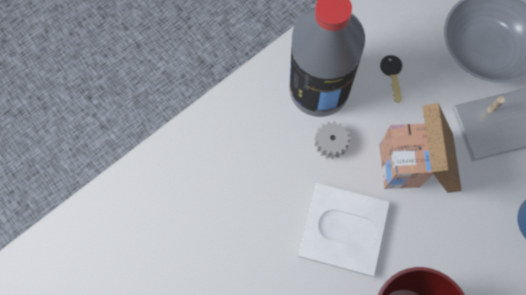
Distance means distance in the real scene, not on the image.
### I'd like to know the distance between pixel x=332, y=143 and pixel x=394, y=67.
approximately 11.9 cm

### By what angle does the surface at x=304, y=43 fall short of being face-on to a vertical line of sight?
approximately 60°

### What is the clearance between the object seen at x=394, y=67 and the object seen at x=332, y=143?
approximately 6.6 cm

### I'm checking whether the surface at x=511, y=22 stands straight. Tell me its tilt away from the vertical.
approximately 49°

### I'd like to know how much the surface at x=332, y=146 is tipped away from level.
approximately 0°

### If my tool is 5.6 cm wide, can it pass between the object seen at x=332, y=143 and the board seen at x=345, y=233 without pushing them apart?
nope

